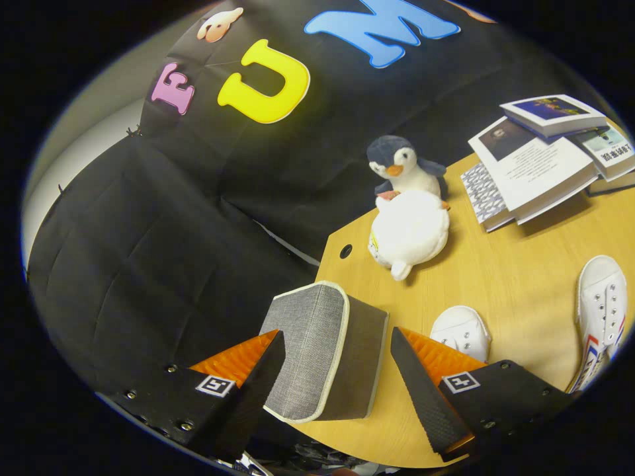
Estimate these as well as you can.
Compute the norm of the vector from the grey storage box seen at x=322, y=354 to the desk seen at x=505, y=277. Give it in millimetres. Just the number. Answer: 294
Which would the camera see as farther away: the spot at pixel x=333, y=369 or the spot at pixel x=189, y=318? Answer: spot at pixel x=189, y=318
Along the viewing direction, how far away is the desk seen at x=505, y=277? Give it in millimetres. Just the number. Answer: 227
